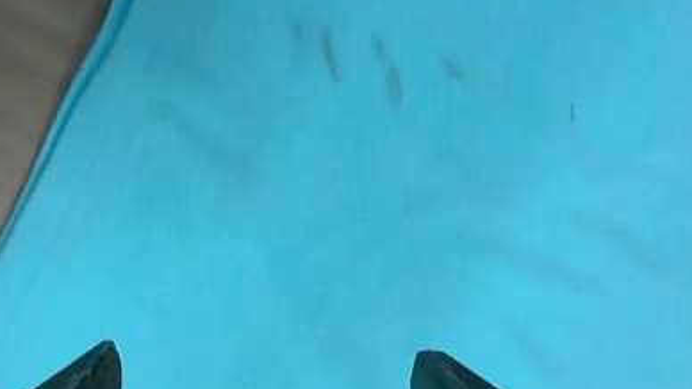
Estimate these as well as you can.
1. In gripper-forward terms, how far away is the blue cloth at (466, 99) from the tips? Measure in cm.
11.2 cm
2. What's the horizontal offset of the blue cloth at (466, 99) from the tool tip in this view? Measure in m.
Right 0.064 m
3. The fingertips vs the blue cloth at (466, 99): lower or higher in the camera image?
Lower
